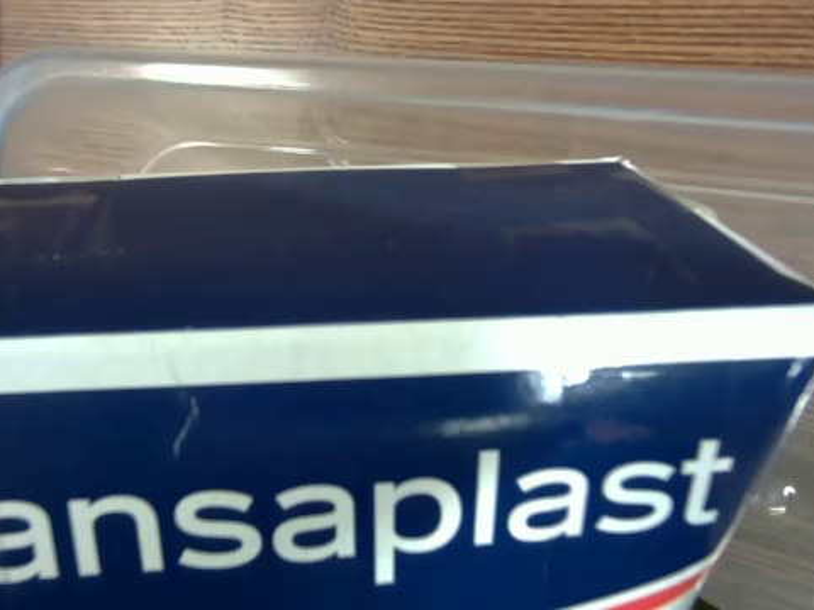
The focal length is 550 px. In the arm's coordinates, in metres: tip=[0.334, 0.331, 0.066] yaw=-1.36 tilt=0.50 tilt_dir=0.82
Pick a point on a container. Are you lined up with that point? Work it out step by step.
Container: pixel (763, 144)
Spot straight below the gripper: (422, 413)
Offset right in the image ≈ 0.087 m
Offset up in the image ≈ 0.074 m
Image right, in the arm's axes = (cos(yaw), sin(yaw)) = (cos(-1.36), sin(-1.36)) = (0.209, -0.978)
Image up, in the arm's axes = (-sin(yaw), cos(yaw)) = (0.978, 0.209)
Move = offset right × image right + offset up × image up = 0.087 × (0.209, -0.978) + 0.074 × (0.978, 0.209) = (0.091, -0.070) m
Target = tip + move = (0.334, 0.331) + (0.091, -0.070) = (0.425, 0.261) m
Distance to move = √(0.091² + (-0.070)²) = 0.115 m
Lined up (within 0.02 m)? 0.115 ≥ 0.02, so no
